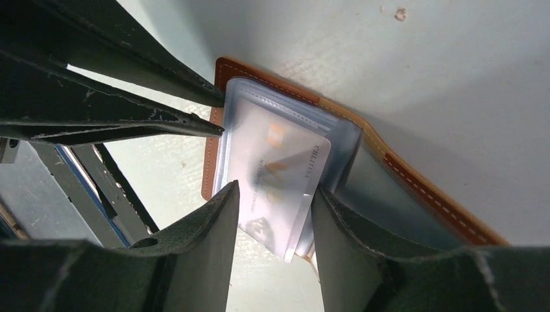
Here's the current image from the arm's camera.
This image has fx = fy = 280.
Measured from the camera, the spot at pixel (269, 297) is twenty-two centimetres away.
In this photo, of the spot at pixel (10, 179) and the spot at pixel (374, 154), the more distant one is the spot at pixel (10, 179).
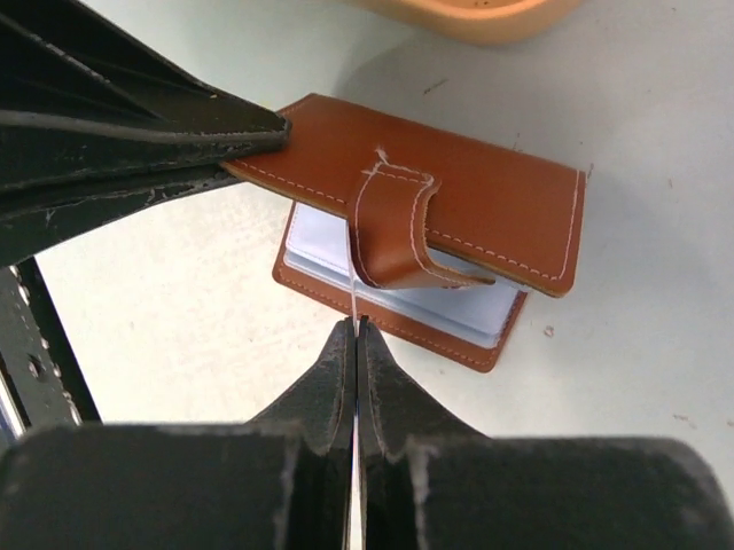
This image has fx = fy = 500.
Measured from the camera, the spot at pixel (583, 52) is seventeen centimetres away.
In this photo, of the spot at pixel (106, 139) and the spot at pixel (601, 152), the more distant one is the spot at pixel (601, 152).
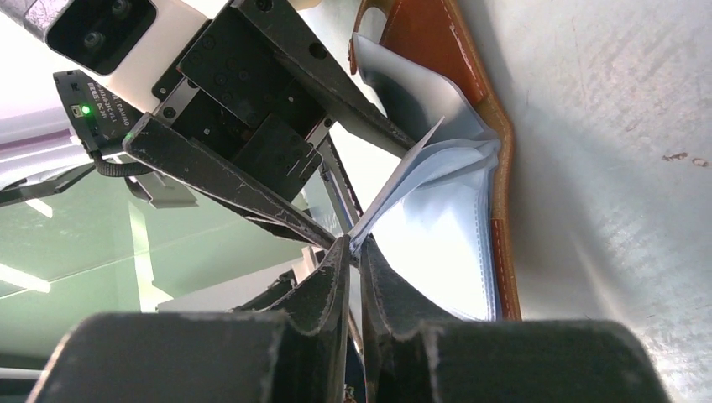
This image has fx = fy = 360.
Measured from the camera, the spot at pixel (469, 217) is fifteen centimetres away.
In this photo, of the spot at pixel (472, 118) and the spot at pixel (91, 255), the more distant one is the spot at pixel (91, 255).
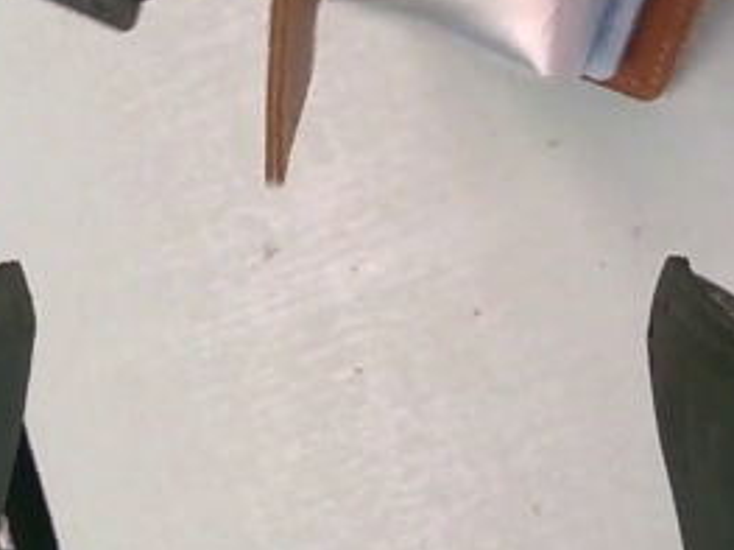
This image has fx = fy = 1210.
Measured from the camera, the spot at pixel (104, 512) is thirty-two centimetres away.
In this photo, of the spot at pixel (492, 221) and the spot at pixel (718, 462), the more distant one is the spot at pixel (492, 221).
